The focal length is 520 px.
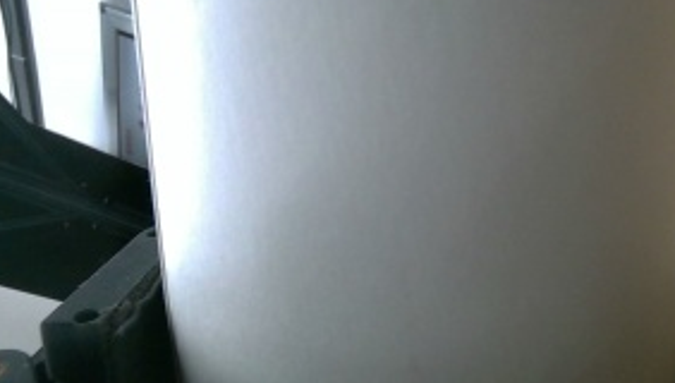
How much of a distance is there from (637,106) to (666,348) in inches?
1.27

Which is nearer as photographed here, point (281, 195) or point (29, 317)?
point (281, 195)

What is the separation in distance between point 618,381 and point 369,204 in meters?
0.04

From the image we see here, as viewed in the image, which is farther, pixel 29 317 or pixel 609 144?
pixel 29 317

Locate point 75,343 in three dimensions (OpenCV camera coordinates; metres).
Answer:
(-0.031, 0.018, 0.063)

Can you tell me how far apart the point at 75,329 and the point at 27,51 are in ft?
6.56

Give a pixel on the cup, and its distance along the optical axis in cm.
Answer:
(434, 199), 5.2 cm

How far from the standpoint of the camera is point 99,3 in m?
1.64

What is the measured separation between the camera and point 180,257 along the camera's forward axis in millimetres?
65

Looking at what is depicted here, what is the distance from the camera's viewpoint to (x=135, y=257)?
0.08 m

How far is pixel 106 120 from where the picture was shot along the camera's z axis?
1870mm

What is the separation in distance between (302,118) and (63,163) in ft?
6.29

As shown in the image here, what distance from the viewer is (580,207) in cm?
5.2

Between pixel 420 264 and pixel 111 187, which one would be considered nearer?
pixel 420 264

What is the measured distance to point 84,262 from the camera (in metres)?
1.78

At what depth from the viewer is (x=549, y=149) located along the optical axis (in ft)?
0.17

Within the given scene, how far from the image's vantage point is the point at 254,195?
56 mm

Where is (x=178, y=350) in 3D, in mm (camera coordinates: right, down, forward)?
(-21, 22, 71)
